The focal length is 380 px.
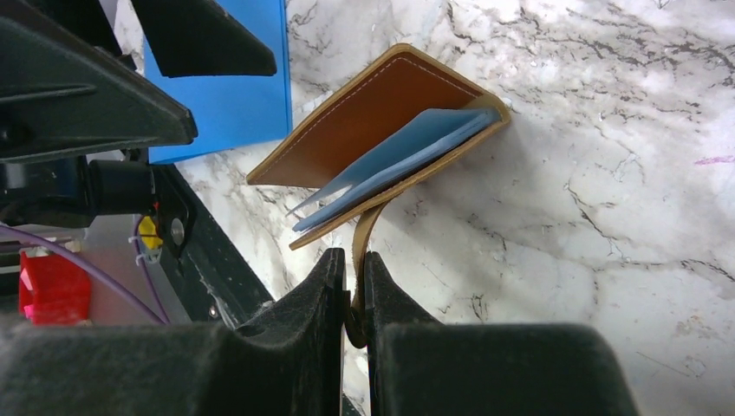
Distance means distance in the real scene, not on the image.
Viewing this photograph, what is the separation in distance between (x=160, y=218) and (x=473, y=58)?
39.7 centimetres

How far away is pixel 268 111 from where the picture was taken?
296 mm

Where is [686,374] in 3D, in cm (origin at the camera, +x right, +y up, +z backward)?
(12.0, -6.2, -14.1)

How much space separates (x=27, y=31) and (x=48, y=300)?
700mm

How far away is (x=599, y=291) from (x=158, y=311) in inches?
18.87

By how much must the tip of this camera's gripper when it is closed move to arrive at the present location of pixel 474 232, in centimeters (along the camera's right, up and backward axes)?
(5.9, 0.7, -4.4)

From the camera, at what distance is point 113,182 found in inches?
15.72

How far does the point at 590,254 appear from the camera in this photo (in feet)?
0.523

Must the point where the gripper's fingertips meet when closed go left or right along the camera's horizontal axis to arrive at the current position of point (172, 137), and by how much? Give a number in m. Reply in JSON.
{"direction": "left", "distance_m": 0.072}

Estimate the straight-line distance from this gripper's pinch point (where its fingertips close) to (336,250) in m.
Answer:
0.010

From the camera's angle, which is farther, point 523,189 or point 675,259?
point 523,189

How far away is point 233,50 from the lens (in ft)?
0.679

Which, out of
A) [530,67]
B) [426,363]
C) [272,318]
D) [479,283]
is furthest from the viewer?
[479,283]

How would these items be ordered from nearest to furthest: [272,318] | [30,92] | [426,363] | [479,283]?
[426,363] < [272,318] < [30,92] < [479,283]

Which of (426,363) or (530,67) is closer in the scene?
(426,363)

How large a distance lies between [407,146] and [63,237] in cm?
81.1

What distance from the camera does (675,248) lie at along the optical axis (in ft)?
0.461

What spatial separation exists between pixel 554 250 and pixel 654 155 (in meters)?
0.054

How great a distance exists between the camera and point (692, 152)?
13.6cm

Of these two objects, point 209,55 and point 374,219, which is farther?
point 209,55

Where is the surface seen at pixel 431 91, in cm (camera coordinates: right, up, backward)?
(2.3, 4.5, -14.2)

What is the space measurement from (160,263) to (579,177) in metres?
0.462

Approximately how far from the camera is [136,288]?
51.8 centimetres

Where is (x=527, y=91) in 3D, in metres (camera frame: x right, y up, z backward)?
(0.073, 0.055, -0.173)

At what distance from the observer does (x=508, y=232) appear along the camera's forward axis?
182 mm

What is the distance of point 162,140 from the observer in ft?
0.481

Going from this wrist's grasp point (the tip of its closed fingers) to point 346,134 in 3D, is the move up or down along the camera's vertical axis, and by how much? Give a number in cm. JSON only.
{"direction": "up", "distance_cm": 5.0}
